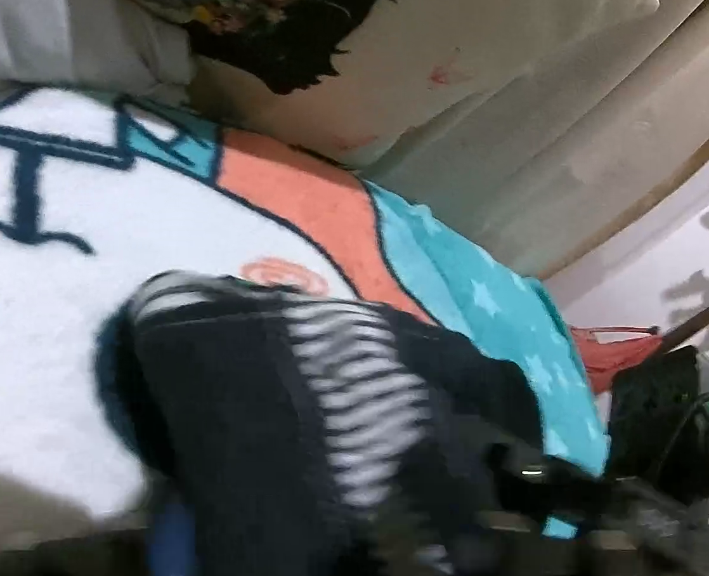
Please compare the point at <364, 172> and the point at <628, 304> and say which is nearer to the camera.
point at <364, 172>
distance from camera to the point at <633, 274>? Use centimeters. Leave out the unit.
93.8
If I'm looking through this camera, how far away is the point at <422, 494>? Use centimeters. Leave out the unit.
9.2
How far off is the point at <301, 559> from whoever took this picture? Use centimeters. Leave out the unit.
8.1
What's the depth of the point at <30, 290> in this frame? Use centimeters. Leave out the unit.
9.9
